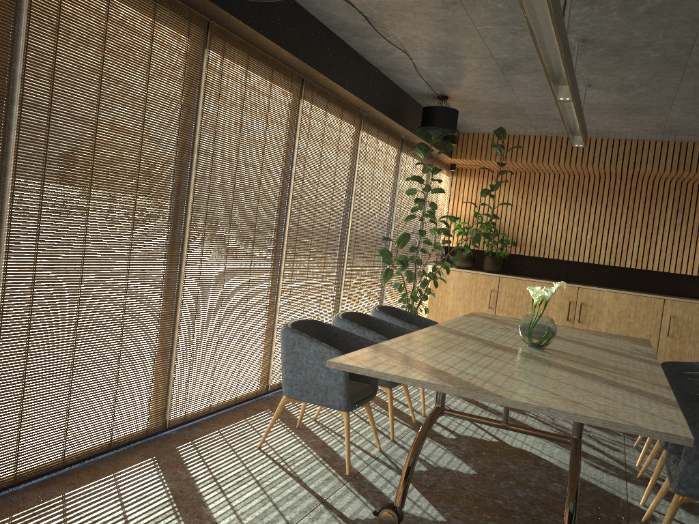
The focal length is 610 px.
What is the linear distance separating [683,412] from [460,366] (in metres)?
1.52

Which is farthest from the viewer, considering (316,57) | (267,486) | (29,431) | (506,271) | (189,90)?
(506,271)

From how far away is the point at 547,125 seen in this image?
8514 mm

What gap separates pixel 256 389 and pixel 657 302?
257 inches

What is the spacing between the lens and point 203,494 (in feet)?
11.9

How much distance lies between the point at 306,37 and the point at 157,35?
1607 millimetres

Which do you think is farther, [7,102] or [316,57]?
[316,57]

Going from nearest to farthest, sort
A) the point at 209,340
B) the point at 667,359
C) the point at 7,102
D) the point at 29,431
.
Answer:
the point at 7,102 < the point at 29,431 < the point at 209,340 < the point at 667,359

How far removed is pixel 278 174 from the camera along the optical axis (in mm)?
5522

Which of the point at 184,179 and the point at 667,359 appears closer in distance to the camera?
the point at 184,179

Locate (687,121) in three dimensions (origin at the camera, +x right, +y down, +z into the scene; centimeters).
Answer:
(412, -171, 740)

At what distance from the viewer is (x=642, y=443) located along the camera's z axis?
18.9 feet

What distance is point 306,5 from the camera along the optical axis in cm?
505

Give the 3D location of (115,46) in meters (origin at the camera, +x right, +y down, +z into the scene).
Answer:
(-1.41, -1.30, 3.64)

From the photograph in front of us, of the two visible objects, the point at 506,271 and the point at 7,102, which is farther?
the point at 506,271

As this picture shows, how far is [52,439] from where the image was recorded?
3587 mm

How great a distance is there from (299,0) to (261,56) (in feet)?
1.79

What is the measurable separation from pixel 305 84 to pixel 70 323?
127 inches

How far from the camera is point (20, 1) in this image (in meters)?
3.08

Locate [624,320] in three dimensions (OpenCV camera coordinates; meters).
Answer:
(4.22, 0.90, 9.31)

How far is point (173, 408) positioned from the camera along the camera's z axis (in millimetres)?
4582

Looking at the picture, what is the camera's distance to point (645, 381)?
12.8ft

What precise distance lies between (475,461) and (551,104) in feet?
15.0
